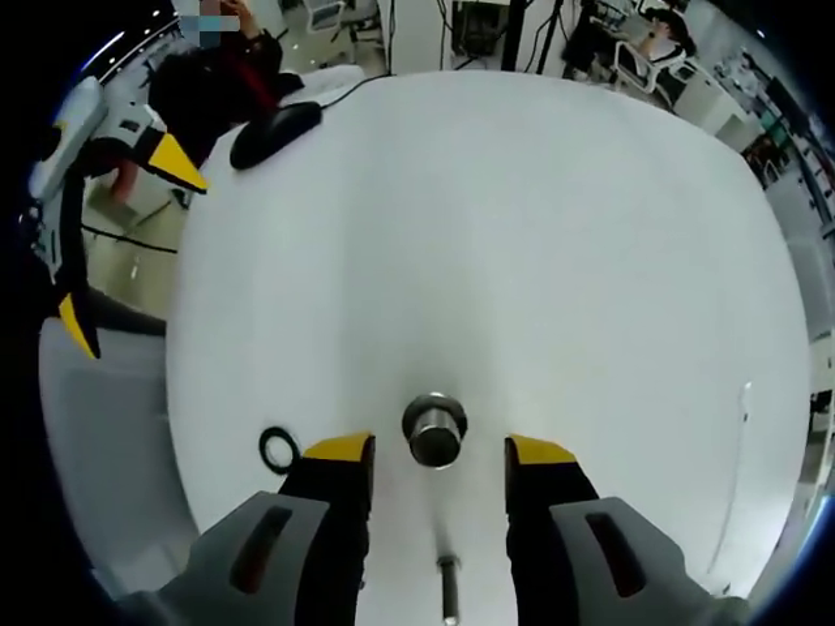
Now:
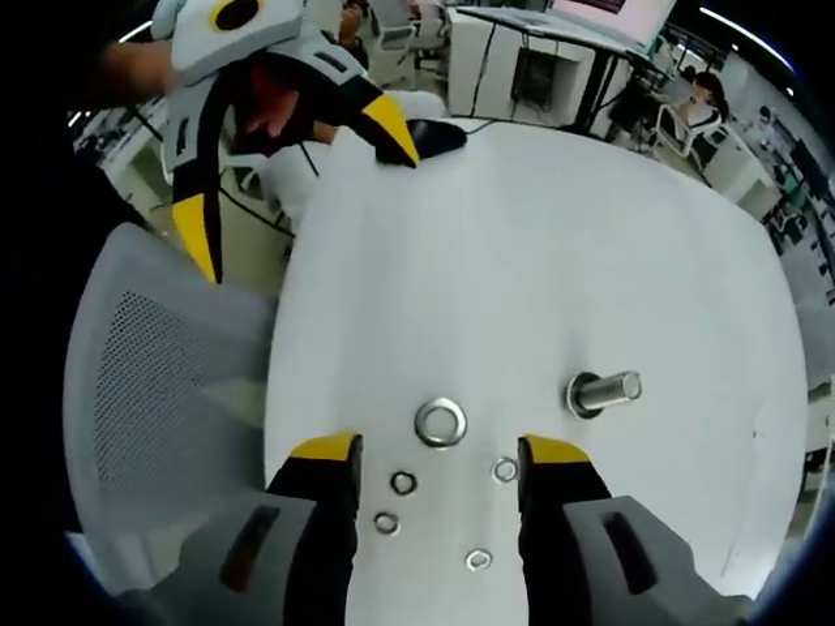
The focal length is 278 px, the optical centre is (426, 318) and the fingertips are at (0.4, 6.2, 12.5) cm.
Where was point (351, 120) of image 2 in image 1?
[150, 169]
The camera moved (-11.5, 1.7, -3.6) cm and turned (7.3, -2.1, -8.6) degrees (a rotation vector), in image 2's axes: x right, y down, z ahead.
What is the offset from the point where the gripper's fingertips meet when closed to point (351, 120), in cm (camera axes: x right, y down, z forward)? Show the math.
In image 1: (150, 169)
Lens distortion: too large to triangulate
Depth ≈ 13.2 cm
Right of the camera ≈ -4.5 cm
Down from the camera ≈ -11.9 cm
From the fingertips = (right, down, depth) - fingertips = (-4.5, -11.9, 13.2) - (0.4, 6.2, 12.5) = (-4.9, -18.1, 0.7) cm
Between the fingers? no
